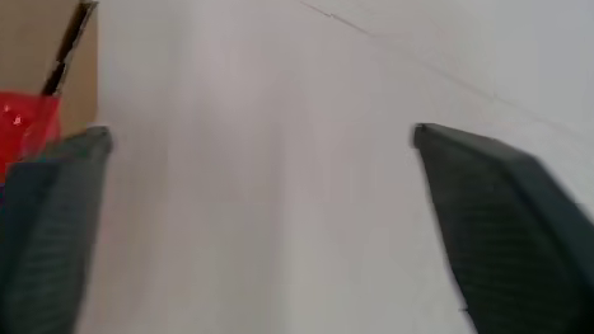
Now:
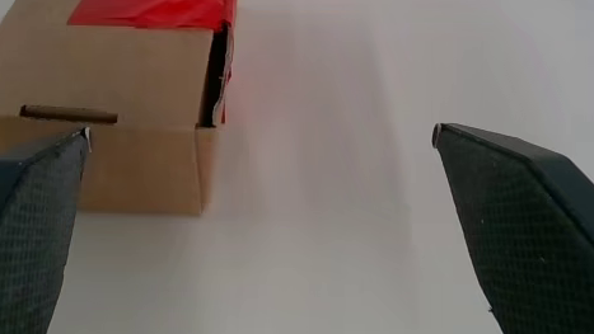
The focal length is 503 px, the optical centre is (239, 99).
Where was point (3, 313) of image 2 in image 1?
on the gripper
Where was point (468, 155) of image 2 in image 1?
on the gripper
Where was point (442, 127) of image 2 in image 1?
on the gripper
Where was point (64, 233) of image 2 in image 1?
on the gripper
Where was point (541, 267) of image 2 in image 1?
on the gripper
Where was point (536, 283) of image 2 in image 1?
on the gripper
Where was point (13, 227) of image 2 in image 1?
on the gripper
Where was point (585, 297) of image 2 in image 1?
on the gripper
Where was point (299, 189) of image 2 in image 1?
out of view
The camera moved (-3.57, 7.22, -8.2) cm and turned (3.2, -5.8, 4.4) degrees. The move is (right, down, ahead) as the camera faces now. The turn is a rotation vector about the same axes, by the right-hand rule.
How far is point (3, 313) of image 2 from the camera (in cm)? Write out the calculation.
Same point in image 1: it moves with the camera, so can't triangulate
Depth by eye ≈ 6.4 cm
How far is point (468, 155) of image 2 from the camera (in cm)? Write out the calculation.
Same point in image 1: it moves with the camera, so can't triangulate
Depth by eye ≈ 9.0 cm
